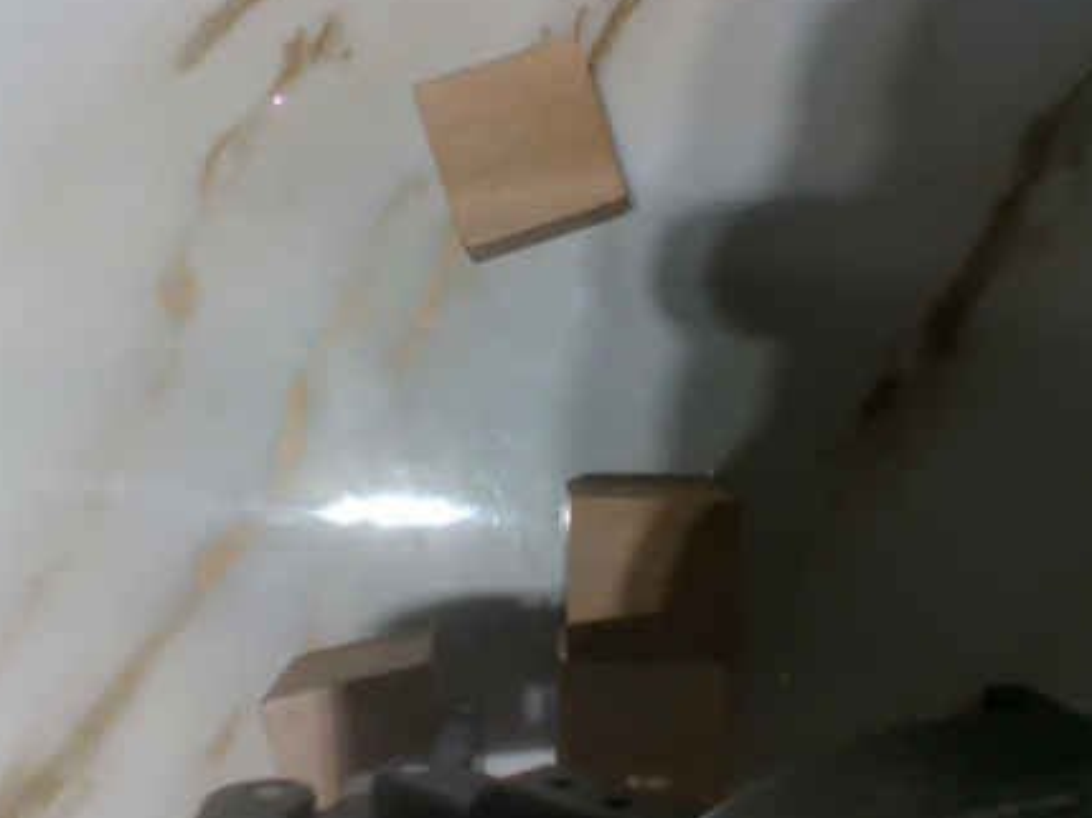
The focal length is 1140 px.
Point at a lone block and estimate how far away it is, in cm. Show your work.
Location: (516, 148)
Opposite edges: (439, 176), (606, 120)
Size in the image = √((606 - 439)² + (176 - 120)²) = 176 px
Real size ≈ 3.0 cm
Depth = focal length · real size / size in the image = 1140 · 3.0 / 176 = 19.4 cm
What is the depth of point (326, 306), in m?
0.23
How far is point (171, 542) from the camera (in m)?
0.23
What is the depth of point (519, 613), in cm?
23.2
